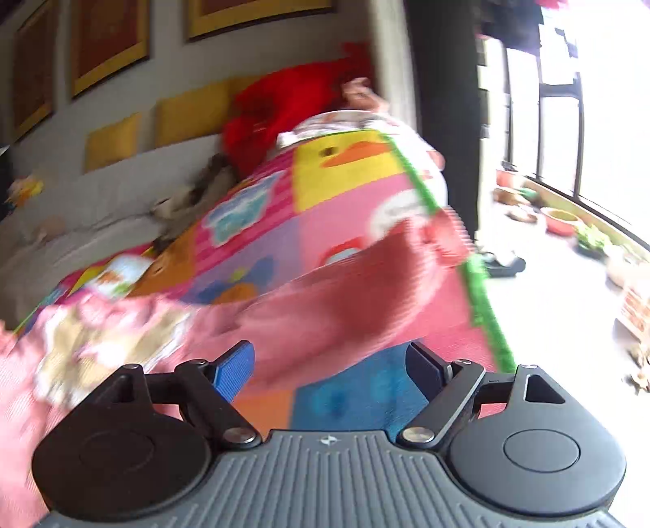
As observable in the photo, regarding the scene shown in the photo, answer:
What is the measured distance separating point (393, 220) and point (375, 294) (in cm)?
9.9

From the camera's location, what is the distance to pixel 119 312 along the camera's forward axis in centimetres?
31.4

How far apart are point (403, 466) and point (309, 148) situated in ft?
1.505

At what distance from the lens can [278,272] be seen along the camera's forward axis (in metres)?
0.322

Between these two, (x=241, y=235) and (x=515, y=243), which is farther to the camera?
(x=515, y=243)

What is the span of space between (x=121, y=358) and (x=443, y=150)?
93.9 cm

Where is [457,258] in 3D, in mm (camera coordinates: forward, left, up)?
(186, -84, 11)

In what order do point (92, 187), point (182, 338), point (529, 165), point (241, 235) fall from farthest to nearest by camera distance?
point (529, 165) > point (92, 187) > point (241, 235) > point (182, 338)

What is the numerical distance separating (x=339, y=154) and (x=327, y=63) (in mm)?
657

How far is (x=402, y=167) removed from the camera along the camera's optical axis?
1.047 ft

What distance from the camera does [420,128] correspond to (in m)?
0.774

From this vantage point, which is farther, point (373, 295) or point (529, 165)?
point (529, 165)

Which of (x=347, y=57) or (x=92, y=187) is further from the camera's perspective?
(x=92, y=187)

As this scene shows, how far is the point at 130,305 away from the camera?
1.094 ft

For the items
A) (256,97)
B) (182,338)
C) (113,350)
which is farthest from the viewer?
(256,97)

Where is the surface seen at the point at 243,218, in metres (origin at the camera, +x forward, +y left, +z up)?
(0.405, 0.118, 0.079)

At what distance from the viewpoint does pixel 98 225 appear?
1.136m

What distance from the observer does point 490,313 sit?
17.0 cm

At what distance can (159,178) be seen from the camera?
3.460 feet

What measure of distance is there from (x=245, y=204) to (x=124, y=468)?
41.0 cm

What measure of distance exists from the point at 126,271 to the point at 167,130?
2.766 ft

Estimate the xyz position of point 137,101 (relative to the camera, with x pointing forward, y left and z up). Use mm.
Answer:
(1104, 962, 868)

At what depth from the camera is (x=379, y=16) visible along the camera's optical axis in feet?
1.889
